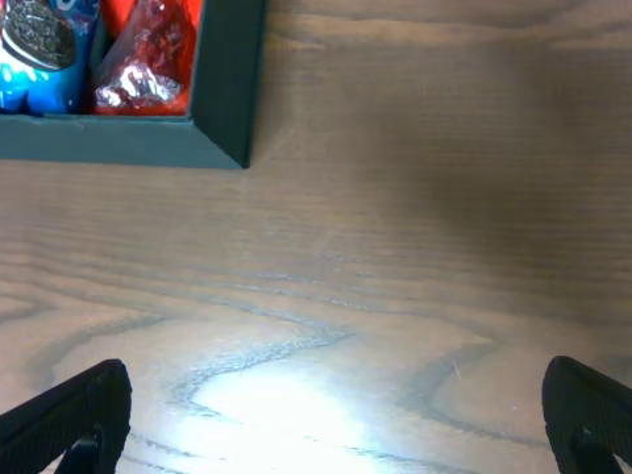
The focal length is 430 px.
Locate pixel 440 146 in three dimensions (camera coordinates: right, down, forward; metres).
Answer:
(0.076, -0.055, 0.256)

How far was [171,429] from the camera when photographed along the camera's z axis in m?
0.257

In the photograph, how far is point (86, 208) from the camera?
28.7cm

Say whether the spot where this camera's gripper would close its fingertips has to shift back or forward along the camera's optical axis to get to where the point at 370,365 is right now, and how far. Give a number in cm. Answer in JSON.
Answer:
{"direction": "forward", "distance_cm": 14.9}

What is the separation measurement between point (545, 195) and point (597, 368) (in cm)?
9.8

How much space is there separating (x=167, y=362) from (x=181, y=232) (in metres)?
0.080

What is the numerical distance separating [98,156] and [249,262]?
0.117 metres

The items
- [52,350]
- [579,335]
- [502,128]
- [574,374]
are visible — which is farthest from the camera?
[52,350]

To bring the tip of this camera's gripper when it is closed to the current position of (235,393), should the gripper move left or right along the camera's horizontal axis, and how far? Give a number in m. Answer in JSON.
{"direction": "left", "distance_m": 0.051}

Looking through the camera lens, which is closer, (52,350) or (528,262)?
(528,262)

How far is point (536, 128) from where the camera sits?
0.815 ft

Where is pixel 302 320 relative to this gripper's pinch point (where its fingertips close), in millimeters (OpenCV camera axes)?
(-11, 15, 159)

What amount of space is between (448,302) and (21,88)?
0.829 feet

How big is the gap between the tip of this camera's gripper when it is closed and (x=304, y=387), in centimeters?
16.2

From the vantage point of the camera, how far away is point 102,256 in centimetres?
28.1

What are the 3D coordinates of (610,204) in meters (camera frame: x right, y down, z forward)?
(0.168, -0.018, 0.235)

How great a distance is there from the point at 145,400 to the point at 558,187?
276 mm

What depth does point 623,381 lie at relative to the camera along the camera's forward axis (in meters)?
0.222

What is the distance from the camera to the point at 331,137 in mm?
268

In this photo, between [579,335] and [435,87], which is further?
[435,87]

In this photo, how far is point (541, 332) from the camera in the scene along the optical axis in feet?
0.760

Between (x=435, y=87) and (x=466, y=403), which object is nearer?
(x=466, y=403)

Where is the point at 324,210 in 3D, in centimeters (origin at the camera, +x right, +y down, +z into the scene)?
(0.6, -1.7, 26.2)

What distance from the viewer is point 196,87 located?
199 millimetres

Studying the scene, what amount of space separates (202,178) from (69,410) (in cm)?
21.3

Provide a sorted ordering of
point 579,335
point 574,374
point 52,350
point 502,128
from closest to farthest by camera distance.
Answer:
point 574,374 < point 579,335 < point 502,128 < point 52,350

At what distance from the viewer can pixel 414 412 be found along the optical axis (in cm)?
23.6
